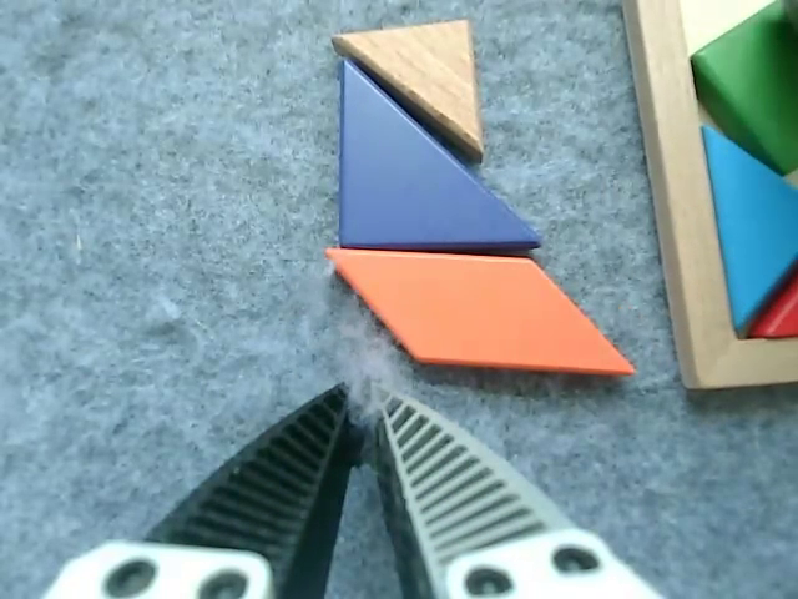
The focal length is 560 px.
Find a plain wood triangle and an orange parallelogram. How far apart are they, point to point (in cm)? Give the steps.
Plain wood triangle: pixel (425, 70), depth ≈ 13.3 cm
Orange parallelogram: pixel (480, 310), depth ≈ 12.5 cm
Difference across the image ≈ 5.7 cm
Depth difference = 13.3 - 12.5 = 0.8 cm
Distance = √(difference across the image² + depth difference²) = √(5.7² + 0.8²) = 5.8 cm
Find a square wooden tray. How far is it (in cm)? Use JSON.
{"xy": [667, 189], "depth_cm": 12.8}
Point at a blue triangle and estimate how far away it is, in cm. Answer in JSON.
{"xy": [407, 189], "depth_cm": 13.0}
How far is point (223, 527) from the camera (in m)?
0.084
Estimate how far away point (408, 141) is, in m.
0.131
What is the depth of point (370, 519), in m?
0.129
